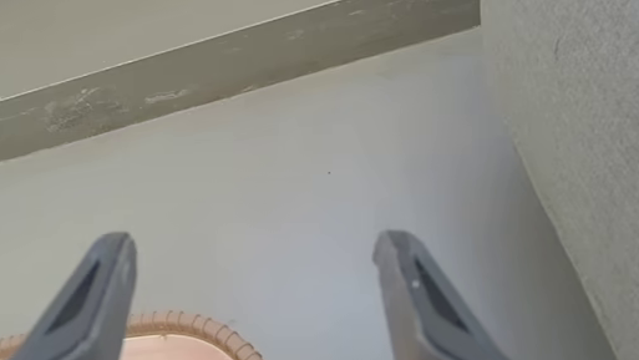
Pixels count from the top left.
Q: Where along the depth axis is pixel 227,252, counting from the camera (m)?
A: 0.492 metres
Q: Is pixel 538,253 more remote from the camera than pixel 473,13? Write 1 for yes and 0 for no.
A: 0
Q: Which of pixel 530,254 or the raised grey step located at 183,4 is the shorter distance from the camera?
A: pixel 530,254
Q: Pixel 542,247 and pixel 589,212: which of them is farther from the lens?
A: pixel 542,247
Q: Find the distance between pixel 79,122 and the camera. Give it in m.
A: 0.597 metres
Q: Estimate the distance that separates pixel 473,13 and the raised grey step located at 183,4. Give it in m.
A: 0.276 metres
